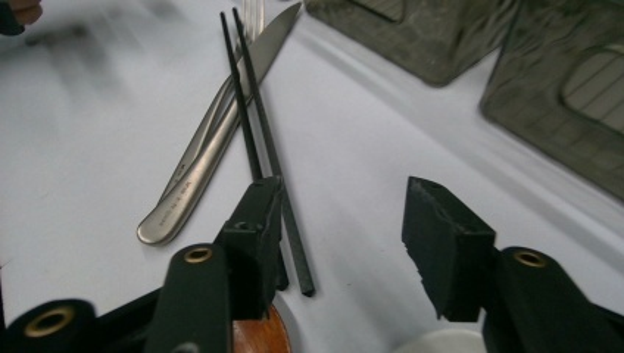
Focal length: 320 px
Estimate the camera's range to the shiny silver metal knife @ column 214, row 155. Answer in centimetres. Roughly is fine. Tell me briefly.
Depth: 19 cm.
Is it point column 406, row 131 or point column 90, row 121 that's closer to the camera? Tell me briefly.
Point column 406, row 131 is the nearer one.
is the camera less than 40 cm away from point column 509, row 96
yes
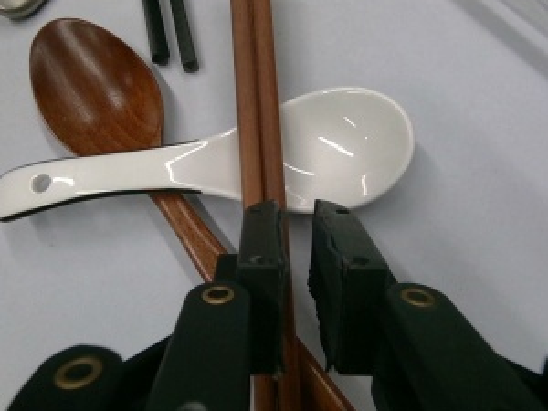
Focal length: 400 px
Estimate the camera's range to the wooden spoon @ column 92, row 84. Answer in centimetres. Roughly is fine. Tell me briefly.
Depth: 14 cm.
Is it point column 212, row 28 or the brown chopsticks @ column 256, row 94 that's closer to the camera? Tell me briefly.
The brown chopsticks @ column 256, row 94 is the nearer one.
is the camera less than 20 cm away from the white spoon @ column 326, row 148
yes
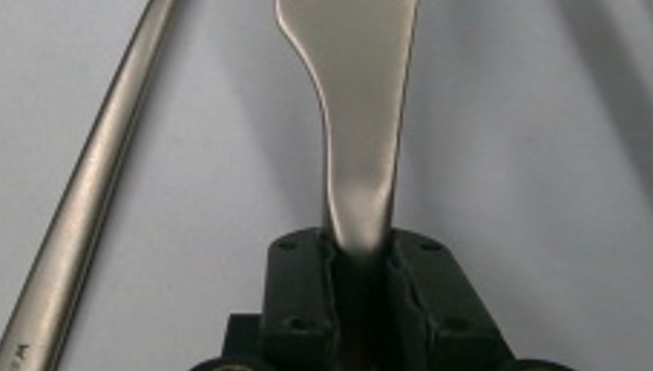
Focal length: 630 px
Estimate the camera's range to point column 651, row 245. Answer in centimetres. Roughly is fine. Tell me briefly.
Depth: 12 cm.
Is it the knife @ column 358, row 30 or the fork @ column 113, row 148 that's closer to the camera? Tell me briefly.
The knife is the nearer one.
is the camera less than 19 cm away from point column 99, row 27
yes
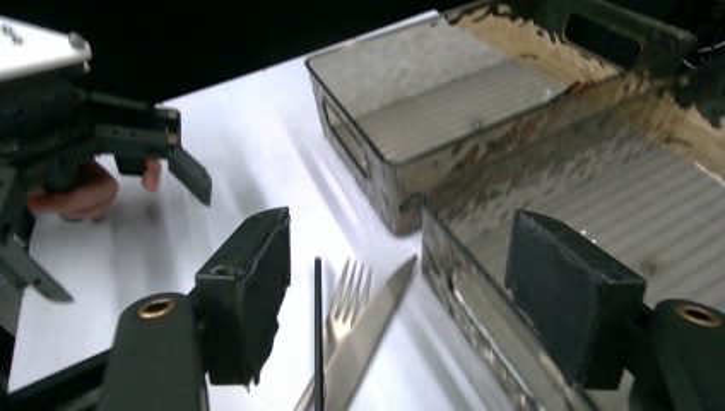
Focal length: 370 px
Estimate the camera's range to the fork @ column 351, row 297. Answer in centimetres. Roughly is fine. Tell me briefly.
Depth: 25 cm.
Is it point column 300, row 322 or point column 601, row 163 that's closer to the camera? Tell me briefly.
Point column 300, row 322 is the nearer one.
is the camera less than 10 cm away from point column 82, row 216
no
